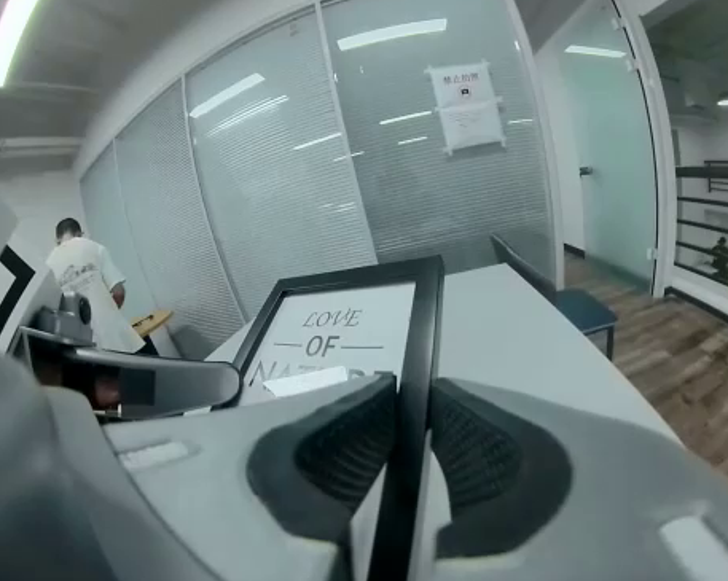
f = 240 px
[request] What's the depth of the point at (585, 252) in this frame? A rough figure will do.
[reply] 187 cm.
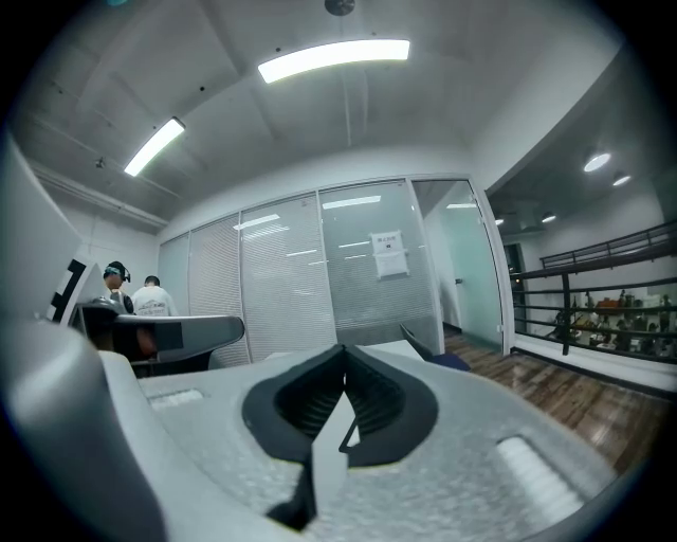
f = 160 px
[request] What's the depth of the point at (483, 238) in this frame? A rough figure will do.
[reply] 164 cm.
